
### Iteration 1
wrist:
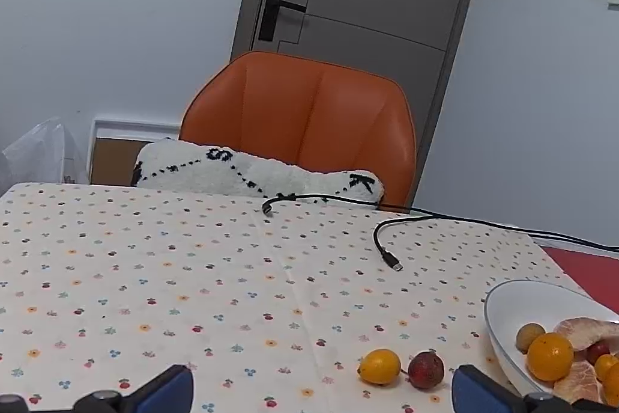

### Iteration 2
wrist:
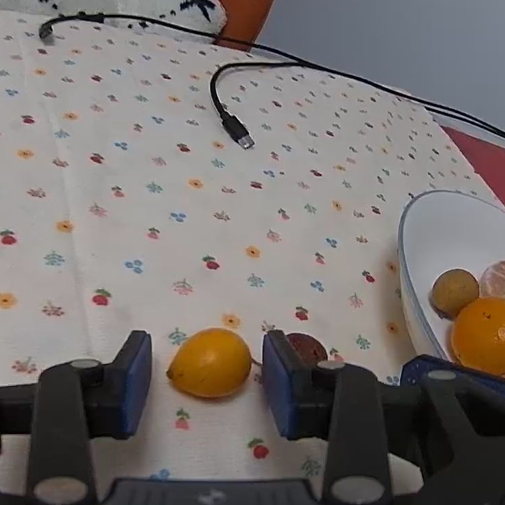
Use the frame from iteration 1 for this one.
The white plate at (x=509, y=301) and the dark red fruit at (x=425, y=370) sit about 138 mm from each other.
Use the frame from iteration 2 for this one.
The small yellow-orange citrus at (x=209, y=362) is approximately 26 mm in width.
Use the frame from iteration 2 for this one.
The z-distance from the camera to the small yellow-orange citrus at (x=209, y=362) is 165 mm.
